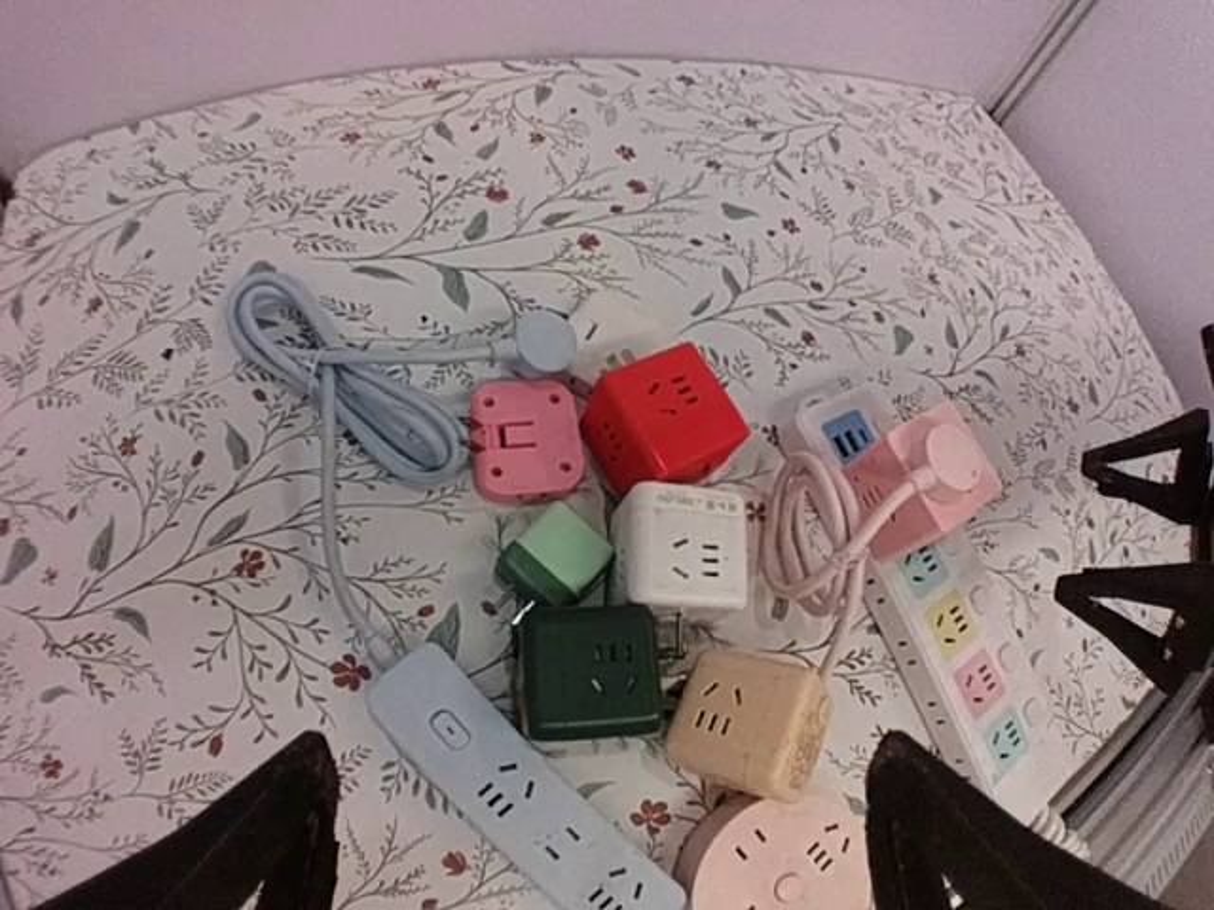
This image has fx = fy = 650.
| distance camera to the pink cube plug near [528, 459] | 33.3 centimeters |
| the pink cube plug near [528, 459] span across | 5.6 centimeters |
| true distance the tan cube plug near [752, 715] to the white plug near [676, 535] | 8.7 centimeters |
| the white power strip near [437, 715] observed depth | 25.9 centimeters |
